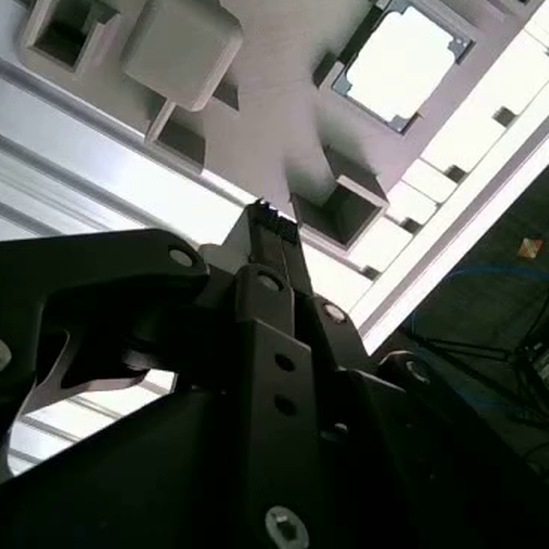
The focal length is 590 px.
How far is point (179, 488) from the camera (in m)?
0.07
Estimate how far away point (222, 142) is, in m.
0.33
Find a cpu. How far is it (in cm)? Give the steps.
Pixel: (405, 63)
Opposite edges: (367, 40), (436, 85)
Span in the image = √((436 - 367)² + (85 - 40)²) = 82 px
Physical span ≈ 4.3 cm
Depth = focal length × physical span / span in the image = 590 × 4.3 / 82 = 30.9 cm
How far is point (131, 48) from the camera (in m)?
0.17
